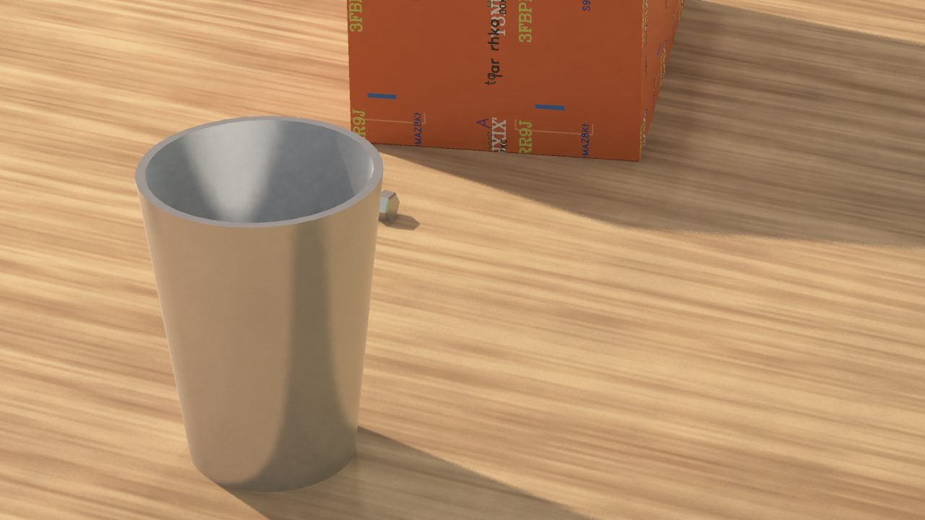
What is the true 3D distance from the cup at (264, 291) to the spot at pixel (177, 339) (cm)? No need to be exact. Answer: 4cm
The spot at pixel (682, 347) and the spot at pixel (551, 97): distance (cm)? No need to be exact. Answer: 15cm
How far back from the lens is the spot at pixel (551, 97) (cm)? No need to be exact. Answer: 114cm
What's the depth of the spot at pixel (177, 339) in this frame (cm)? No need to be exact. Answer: 93cm
